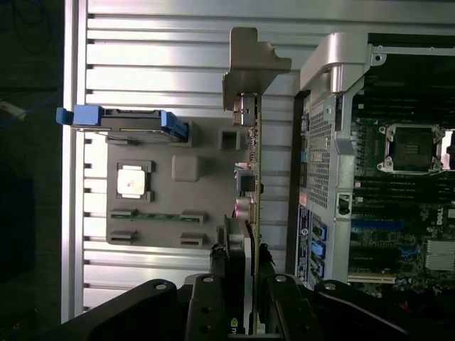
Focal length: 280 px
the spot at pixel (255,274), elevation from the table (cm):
31.2
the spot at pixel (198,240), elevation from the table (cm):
2.2
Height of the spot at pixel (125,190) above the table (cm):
2.1
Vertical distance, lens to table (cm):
43.7
